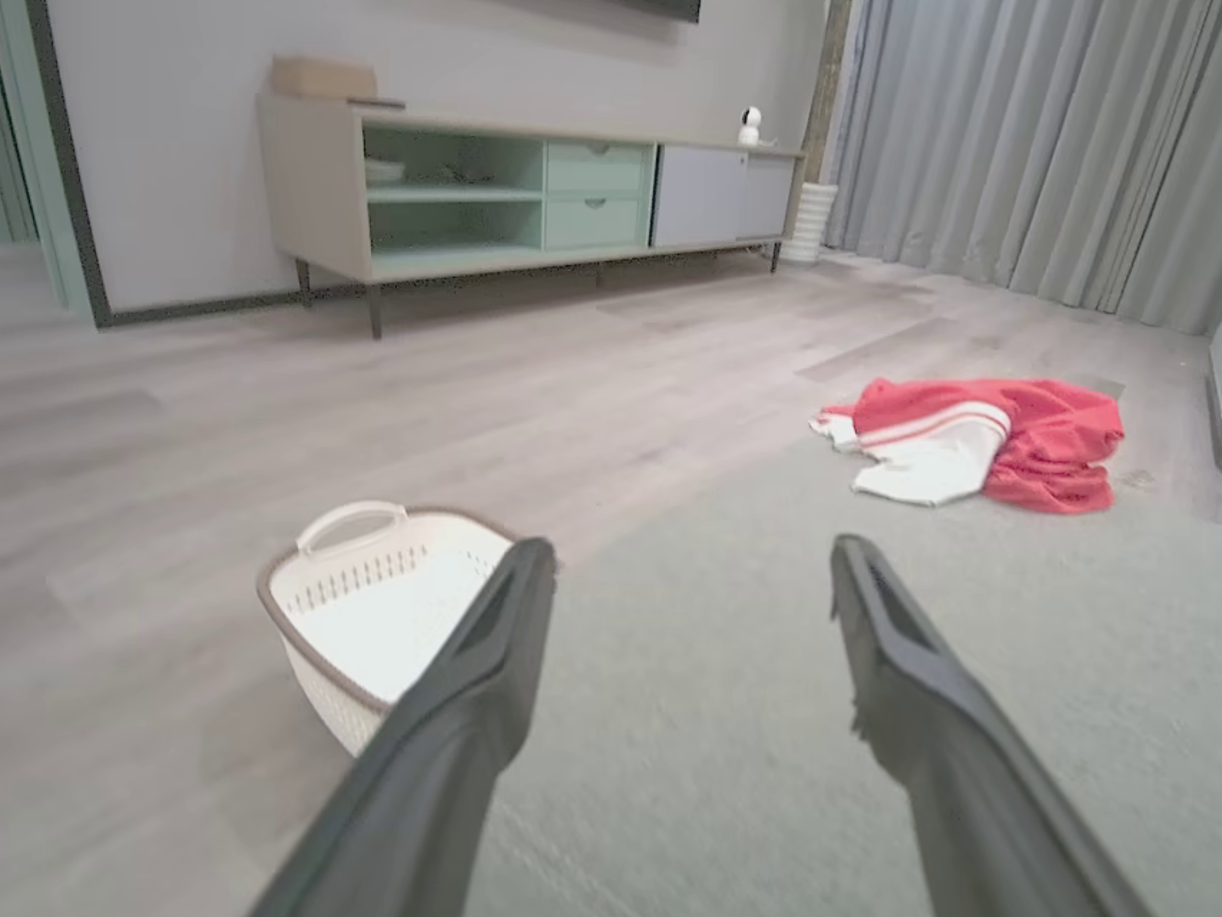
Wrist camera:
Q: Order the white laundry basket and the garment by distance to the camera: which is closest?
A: the garment
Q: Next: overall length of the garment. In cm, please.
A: 19.1 centimetres
